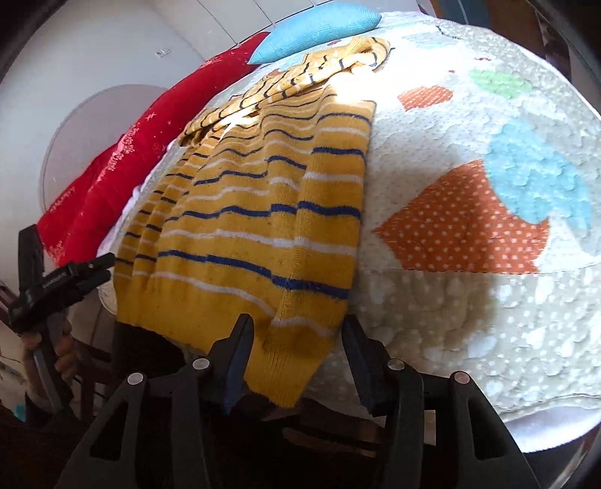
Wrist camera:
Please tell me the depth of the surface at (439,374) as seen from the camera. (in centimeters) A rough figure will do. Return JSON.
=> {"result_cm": 9}
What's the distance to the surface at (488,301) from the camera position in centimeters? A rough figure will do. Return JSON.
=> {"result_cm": 8}
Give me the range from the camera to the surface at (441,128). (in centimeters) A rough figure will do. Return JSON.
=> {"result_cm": 12}
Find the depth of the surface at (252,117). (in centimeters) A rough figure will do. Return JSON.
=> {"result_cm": 27}
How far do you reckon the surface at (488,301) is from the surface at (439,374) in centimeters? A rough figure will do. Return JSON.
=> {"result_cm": 4}
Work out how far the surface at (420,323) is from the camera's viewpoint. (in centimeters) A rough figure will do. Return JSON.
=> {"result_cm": 10}
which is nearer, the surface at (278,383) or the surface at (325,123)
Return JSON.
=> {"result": "surface at (278,383)"}
